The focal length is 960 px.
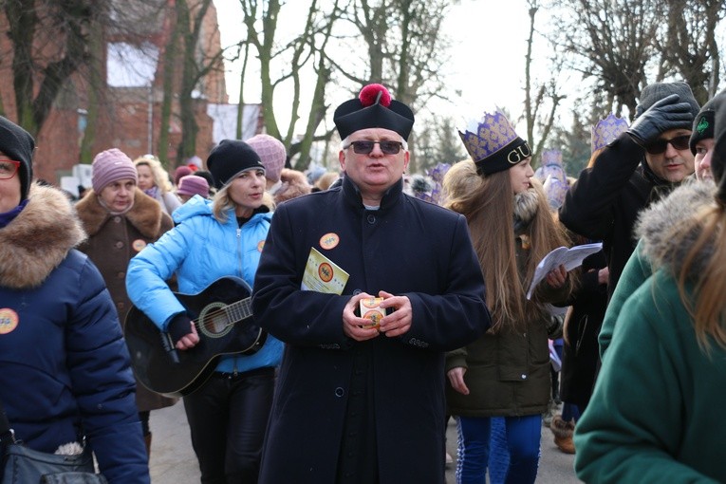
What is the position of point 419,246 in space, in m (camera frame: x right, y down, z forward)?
(0.21, 0.02, 3.57)

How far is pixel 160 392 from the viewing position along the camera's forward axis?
4891 mm

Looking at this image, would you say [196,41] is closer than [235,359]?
No

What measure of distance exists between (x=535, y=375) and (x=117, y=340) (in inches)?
89.0

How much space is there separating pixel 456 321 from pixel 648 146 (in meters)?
1.17

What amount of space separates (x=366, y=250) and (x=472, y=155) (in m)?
1.52

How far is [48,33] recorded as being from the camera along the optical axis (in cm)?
1805

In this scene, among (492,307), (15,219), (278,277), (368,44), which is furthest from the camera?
(368,44)

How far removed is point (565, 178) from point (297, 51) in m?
14.2

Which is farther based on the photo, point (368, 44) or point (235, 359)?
point (368, 44)

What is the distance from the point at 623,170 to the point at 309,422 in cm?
160

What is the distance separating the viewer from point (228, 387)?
15.5ft

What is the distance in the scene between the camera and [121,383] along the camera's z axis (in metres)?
3.03

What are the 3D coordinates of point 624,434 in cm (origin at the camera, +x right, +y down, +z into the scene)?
(51, 37, 186)

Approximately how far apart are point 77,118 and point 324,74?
740cm

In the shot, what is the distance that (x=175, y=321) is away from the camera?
15.5 feet

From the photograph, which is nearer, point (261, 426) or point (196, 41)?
point (261, 426)

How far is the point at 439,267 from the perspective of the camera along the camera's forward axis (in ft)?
11.8

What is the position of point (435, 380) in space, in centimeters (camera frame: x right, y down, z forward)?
(27, 51, 356)

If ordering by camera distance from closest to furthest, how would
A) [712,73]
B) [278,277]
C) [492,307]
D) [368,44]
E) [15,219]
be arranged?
1. [15,219]
2. [278,277]
3. [492,307]
4. [712,73]
5. [368,44]

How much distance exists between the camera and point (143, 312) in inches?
195

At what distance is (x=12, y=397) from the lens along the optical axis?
2.81 meters

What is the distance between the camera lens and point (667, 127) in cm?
371
